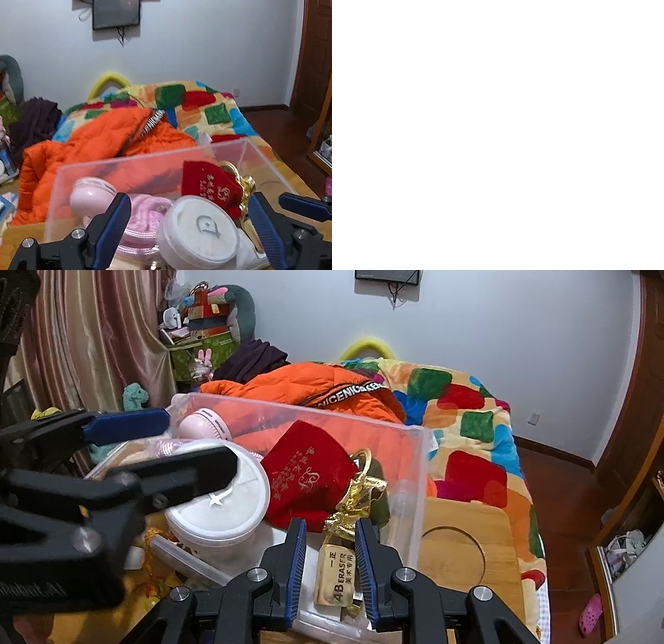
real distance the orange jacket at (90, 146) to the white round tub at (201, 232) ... 26.5 centimetres.
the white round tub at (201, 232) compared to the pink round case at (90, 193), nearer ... The white round tub.
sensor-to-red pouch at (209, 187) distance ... 19.4 centimetres.
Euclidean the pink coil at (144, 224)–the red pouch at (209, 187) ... 8.2 centimetres.
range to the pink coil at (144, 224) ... 14.7 centimetres.
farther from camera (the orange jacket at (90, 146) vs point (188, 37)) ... Point (188, 37).
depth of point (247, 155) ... 24.8 centimetres.
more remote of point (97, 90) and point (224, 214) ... Point (97, 90).
